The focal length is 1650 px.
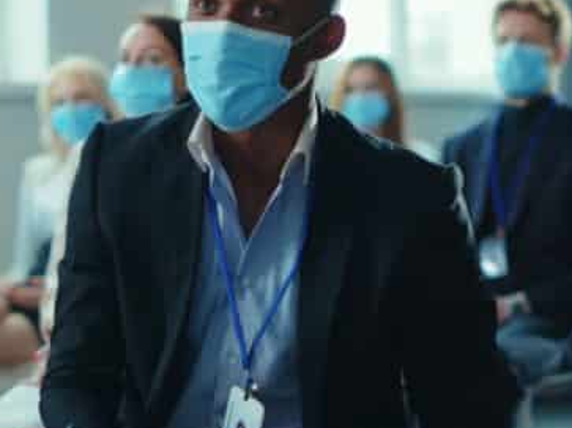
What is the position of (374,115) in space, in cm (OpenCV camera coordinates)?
(29, -32, 534)

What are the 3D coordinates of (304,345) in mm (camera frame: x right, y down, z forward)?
(25, 172, 2156)

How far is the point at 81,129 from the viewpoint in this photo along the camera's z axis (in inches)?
206

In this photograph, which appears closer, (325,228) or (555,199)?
(325,228)

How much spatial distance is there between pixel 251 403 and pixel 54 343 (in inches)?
13.8

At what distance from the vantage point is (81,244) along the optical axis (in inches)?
91.3

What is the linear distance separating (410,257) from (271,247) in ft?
0.67

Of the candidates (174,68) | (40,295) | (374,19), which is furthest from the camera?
(374,19)

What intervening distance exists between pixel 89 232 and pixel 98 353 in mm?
170

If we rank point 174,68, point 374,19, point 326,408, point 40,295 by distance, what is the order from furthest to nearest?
point 374,19
point 40,295
point 174,68
point 326,408

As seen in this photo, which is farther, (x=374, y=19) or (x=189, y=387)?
(x=374, y=19)

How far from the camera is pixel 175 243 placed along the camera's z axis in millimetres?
2259

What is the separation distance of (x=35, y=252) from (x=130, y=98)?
1263 millimetres

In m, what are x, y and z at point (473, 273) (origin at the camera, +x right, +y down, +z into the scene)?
(0.25, 0.08, 2.24)

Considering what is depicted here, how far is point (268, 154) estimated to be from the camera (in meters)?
2.41

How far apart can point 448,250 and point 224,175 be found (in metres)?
0.34

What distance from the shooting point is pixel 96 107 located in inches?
206

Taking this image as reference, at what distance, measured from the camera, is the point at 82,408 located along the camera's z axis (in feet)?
7.35

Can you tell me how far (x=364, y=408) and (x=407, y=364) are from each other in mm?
92

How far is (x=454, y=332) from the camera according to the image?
2214mm

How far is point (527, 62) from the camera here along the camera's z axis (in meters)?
5.13

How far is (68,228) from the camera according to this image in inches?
92.4

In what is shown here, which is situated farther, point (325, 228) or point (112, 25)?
point (112, 25)
